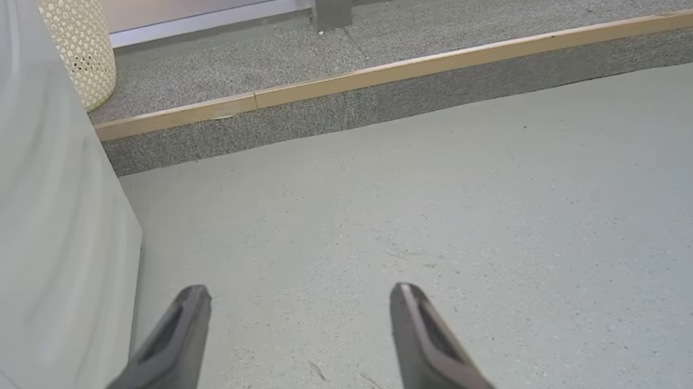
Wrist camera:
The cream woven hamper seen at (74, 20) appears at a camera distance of 0.788 meters.
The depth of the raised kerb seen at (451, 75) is 1.007 meters.
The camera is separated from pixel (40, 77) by 0.497 meters.
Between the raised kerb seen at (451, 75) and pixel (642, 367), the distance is 0.649 meters.
